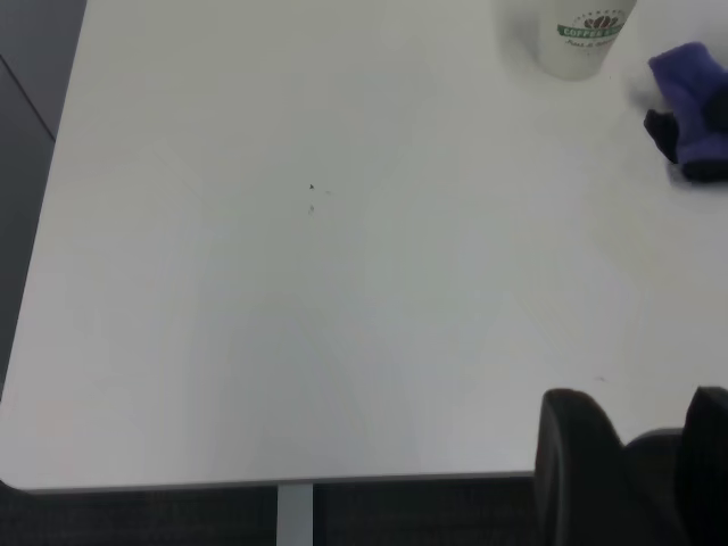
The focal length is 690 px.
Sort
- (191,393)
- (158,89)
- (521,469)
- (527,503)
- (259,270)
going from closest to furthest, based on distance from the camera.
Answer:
(521,469), (191,393), (259,270), (158,89), (527,503)

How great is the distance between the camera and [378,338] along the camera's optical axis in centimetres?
50.6

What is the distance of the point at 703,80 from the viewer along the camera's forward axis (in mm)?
529

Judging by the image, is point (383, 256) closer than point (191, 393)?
No

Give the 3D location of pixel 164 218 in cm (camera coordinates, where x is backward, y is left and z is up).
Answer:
(-55.6, 16.5, 5.0)

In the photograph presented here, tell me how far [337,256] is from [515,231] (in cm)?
14.1

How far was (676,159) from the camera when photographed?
1.869ft

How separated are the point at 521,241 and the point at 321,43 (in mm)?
266

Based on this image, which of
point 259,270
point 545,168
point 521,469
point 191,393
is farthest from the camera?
point 545,168

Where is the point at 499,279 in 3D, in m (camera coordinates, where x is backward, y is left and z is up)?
(-0.526, -0.097, 0.002)

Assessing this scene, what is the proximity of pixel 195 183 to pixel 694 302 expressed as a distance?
396 millimetres

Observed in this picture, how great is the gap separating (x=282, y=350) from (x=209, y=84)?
264mm

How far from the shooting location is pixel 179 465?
468 mm

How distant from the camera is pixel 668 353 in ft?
1.628

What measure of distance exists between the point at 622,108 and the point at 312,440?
14.99 inches

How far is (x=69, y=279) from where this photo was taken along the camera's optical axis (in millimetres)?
533

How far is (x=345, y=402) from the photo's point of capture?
0.485 metres

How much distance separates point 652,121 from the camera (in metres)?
0.589

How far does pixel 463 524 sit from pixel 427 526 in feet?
0.203

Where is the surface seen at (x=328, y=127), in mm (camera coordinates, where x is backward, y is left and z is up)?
(-595, 37, 131)

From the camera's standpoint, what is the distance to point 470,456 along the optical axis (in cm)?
46.6

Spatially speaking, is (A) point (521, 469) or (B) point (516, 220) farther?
(B) point (516, 220)

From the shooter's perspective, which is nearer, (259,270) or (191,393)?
(191,393)
